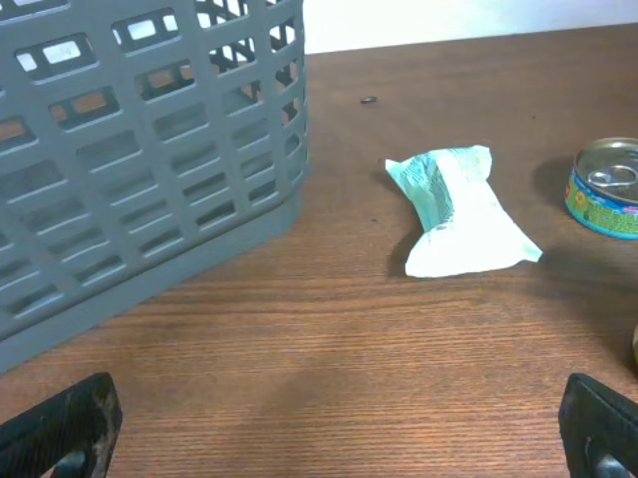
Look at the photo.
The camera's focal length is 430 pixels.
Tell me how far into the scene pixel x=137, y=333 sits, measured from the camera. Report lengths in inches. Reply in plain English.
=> I'd say 11.3 inches.
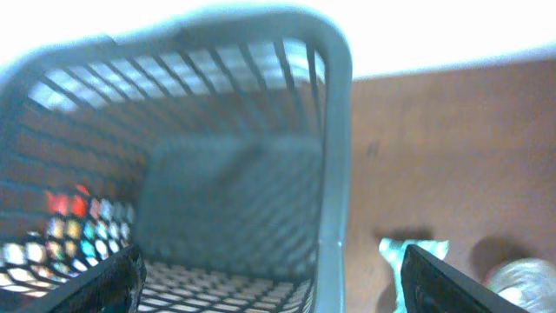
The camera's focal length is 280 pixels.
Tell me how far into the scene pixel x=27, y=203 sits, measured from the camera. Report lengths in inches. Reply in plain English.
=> I'd say 14.1 inches.
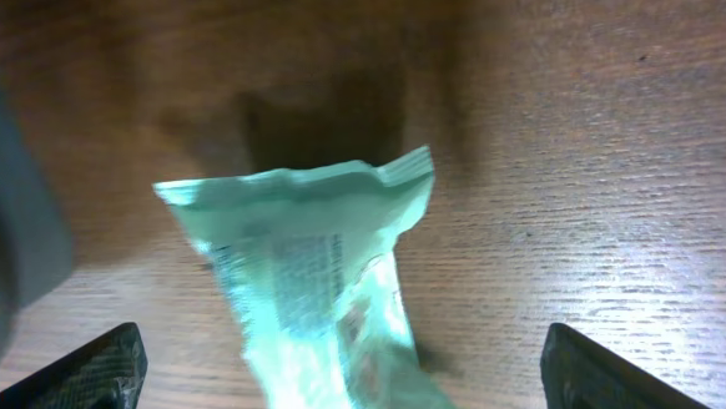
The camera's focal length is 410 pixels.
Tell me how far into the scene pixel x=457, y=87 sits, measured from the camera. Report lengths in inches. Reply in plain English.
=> I'd say 4.5 inches.
